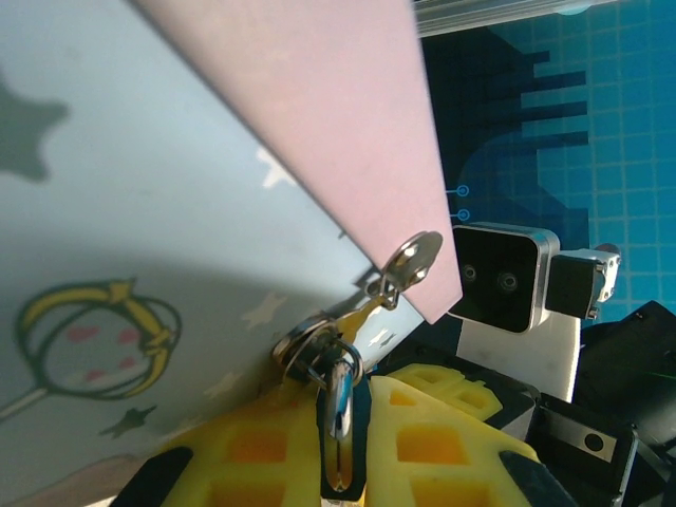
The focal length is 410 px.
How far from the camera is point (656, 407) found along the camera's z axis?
19.1 centimetres

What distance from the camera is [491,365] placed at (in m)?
0.182

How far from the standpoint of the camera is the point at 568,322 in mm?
166

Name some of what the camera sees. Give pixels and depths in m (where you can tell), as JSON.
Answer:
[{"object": "shackle", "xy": [339, 401], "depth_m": 0.067}, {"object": "small metal hasp", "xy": [410, 257]}]

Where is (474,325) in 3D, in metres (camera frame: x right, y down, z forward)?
(0.062, 0.033, 0.186)

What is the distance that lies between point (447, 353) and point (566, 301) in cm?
5.4

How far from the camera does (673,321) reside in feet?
0.650

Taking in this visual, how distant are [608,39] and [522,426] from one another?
638 millimetres

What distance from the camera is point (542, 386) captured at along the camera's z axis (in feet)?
0.563

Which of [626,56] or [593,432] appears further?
[626,56]

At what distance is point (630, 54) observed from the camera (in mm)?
556

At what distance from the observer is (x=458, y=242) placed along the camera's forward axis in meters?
0.181

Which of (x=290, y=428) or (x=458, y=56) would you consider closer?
(x=290, y=428)

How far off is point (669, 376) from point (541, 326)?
0.077 m

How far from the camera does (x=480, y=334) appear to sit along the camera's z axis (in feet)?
0.606

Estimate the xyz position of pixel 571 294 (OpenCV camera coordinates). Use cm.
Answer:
(9.2, 1.6, 16.1)

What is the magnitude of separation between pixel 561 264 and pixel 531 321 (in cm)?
2.5

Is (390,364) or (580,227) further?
(580,227)
